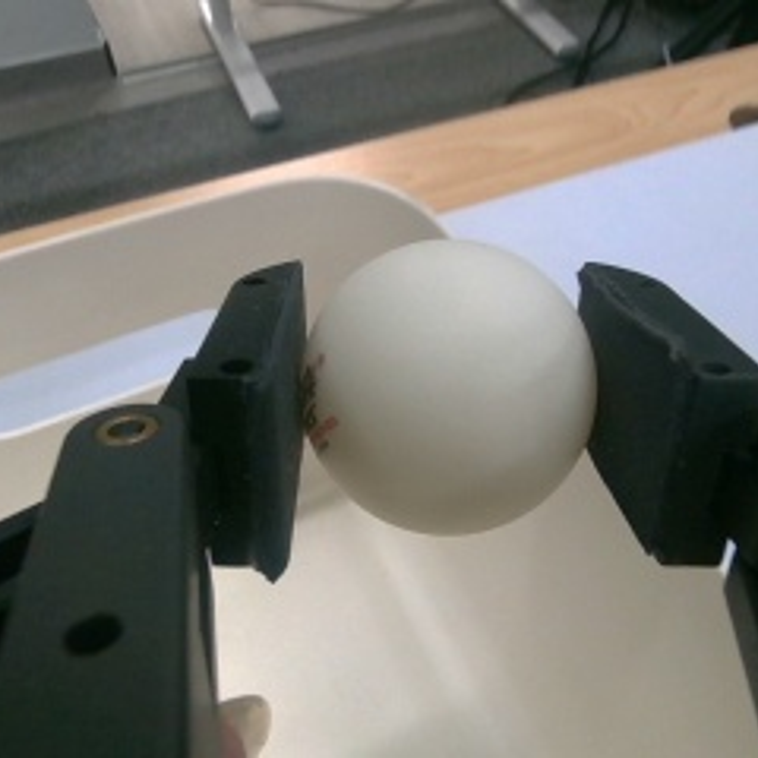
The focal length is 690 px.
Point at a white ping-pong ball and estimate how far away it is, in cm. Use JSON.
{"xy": [450, 380], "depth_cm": 9.5}
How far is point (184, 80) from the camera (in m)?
1.617
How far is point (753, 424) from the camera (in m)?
0.082
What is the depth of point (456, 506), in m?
0.099
